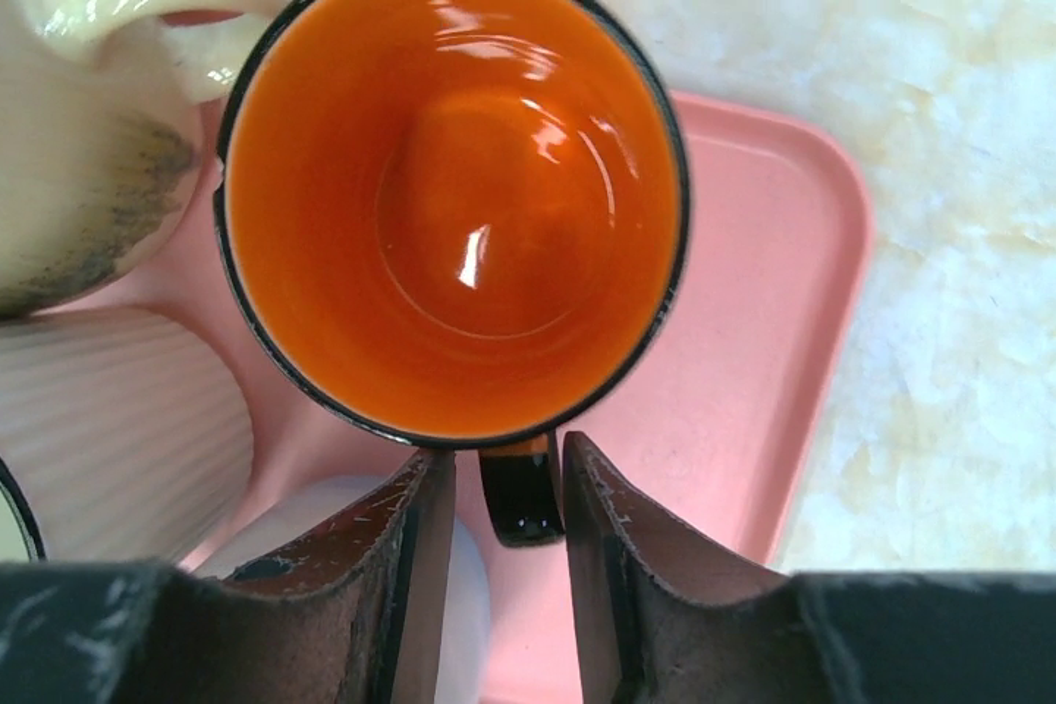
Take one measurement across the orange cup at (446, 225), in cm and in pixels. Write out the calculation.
Actual size ≈ 7.6 cm
Edges: (224, 121), (659, 325)
Size in the image = √((659 − 224)² + (325 − 121)²) = 480 px
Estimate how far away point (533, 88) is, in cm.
14.0
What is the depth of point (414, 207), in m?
0.15
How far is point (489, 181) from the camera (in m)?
0.15
